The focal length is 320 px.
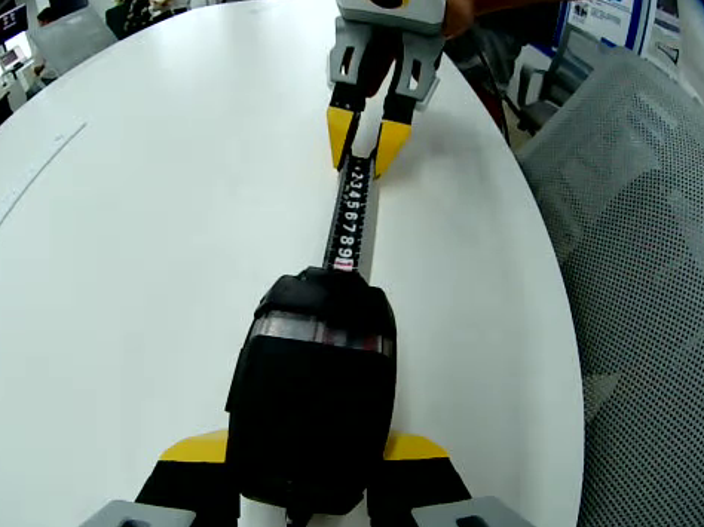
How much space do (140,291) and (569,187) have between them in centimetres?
37.6

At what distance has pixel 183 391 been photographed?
5.52 inches

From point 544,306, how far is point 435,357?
0.317 ft

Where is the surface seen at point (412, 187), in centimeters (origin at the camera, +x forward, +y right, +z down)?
(24.7, 4.9, -6.1)

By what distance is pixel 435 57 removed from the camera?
20.1 centimetres

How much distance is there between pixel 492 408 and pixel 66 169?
465 millimetres

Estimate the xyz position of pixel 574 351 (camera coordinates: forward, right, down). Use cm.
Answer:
(17.5, 15.7, 5.7)

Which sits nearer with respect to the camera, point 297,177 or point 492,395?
point 492,395

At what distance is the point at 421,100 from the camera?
0.213 metres

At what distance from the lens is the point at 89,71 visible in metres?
0.506

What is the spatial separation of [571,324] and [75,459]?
33.6 centimetres

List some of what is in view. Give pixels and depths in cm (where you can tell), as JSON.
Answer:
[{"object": "grey mesh chair", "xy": [663, 318]}, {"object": "blade", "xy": [351, 207], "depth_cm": 22.0}]

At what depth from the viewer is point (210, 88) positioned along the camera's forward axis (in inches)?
13.87

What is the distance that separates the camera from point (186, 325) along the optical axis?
16.2 cm

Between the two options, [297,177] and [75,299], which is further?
[297,177]

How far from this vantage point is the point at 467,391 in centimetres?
15.7

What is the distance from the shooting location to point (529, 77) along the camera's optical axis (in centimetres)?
112.5

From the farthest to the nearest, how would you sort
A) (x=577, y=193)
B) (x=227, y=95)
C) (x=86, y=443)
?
(x=227, y=95)
(x=577, y=193)
(x=86, y=443)
